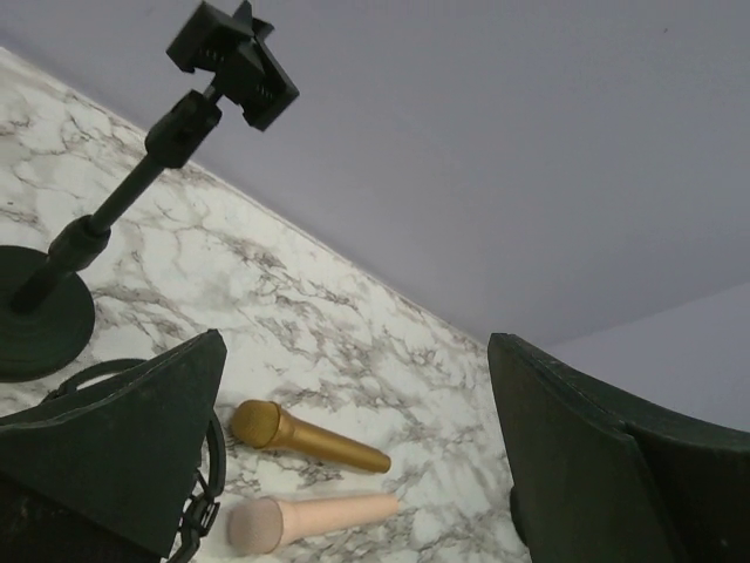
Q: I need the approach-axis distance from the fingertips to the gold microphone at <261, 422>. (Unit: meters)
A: 0.103 m
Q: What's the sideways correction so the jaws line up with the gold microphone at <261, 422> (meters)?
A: 0.107 m to the left
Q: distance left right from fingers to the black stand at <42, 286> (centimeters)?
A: 22.9 cm to the left
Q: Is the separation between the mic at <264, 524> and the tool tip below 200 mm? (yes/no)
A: no
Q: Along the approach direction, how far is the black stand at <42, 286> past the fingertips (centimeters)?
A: 12.3 cm
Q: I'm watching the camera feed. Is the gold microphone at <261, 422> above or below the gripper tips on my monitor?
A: below
